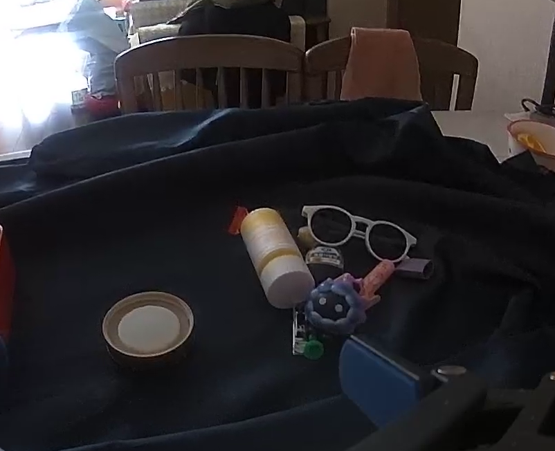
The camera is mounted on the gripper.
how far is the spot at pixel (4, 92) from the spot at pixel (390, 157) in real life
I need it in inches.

Roughly 131.9 inches.

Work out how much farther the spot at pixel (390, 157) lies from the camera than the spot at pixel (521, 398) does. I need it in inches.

Roughly 21.1 inches.

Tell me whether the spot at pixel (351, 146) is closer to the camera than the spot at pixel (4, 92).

Yep.

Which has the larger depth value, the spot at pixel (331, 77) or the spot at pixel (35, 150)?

The spot at pixel (331, 77).

